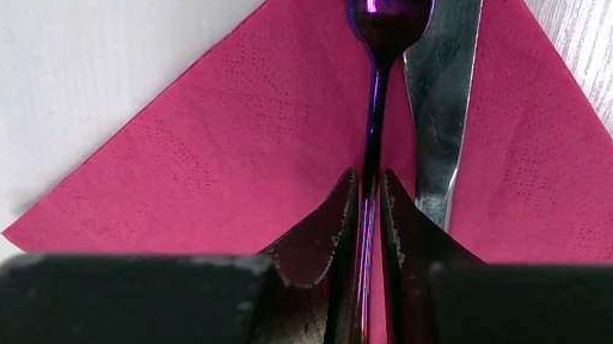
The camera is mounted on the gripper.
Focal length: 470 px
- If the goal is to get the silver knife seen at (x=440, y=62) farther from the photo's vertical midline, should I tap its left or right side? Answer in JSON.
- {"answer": "left"}
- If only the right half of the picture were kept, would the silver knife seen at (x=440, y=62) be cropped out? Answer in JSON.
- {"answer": "no"}
